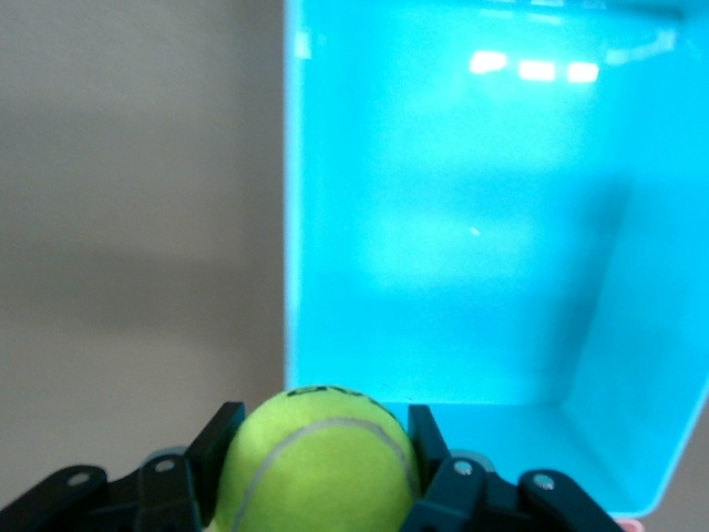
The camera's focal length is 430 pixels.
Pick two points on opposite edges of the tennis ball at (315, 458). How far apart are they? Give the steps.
Actual size ≈ 5.7 cm
Edge pixels: (225, 458), (414, 458)
Size in the image = 414 - 225 = 189 px
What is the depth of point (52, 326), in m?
0.304
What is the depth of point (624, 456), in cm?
31.5
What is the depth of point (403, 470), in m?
0.122
